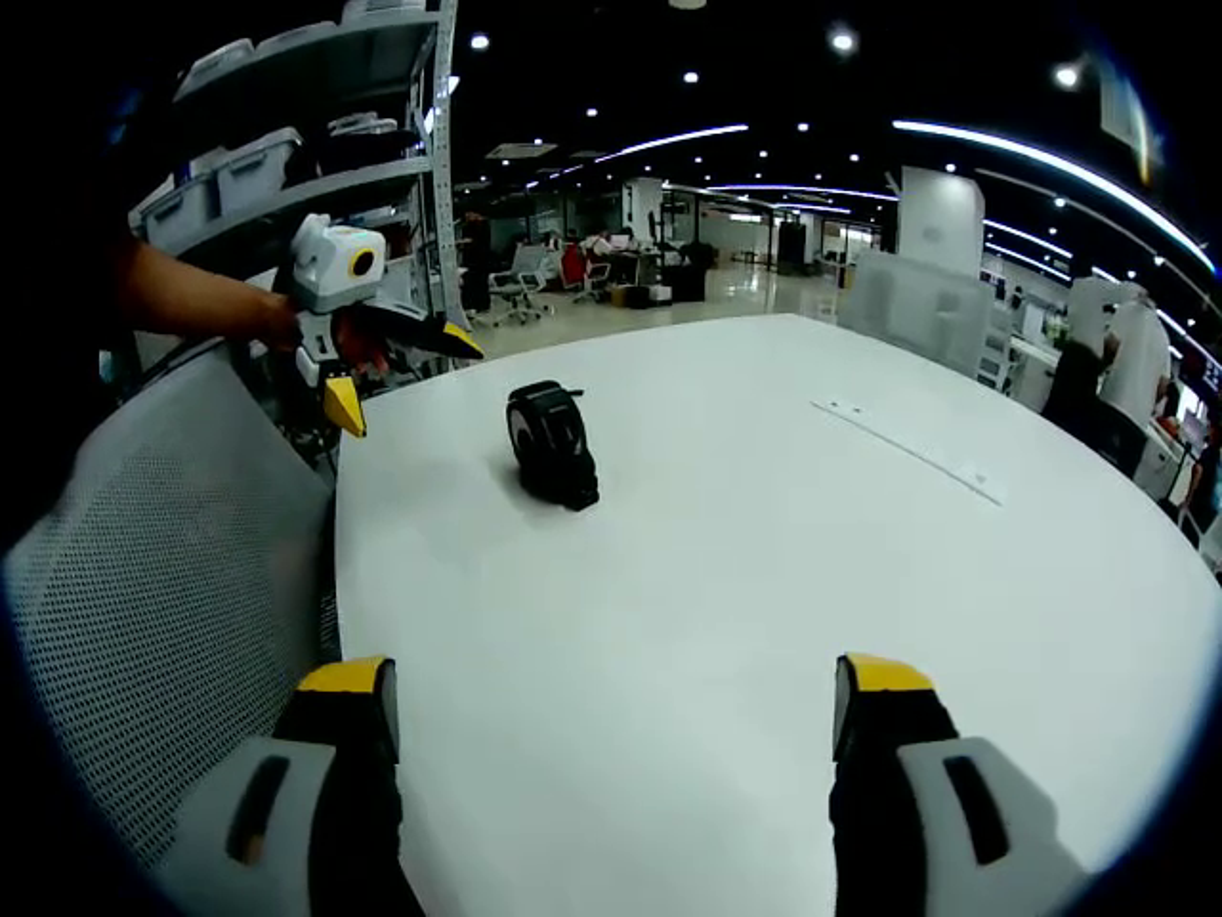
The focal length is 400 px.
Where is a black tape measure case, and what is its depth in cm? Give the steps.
Location: (541, 411)
Edge pixels: (534, 385), (567, 507)
Size in pixels = sqrt((567 - 534)^2 + (507 - 385)^2) = 126 px
True size ≈ 10.3 cm
Depth = focal length * true size / size in pixels = 400 * 10.3 / 126 = 32.7 cm
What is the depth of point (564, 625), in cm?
23.2
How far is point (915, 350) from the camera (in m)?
0.864
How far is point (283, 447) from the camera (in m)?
0.294
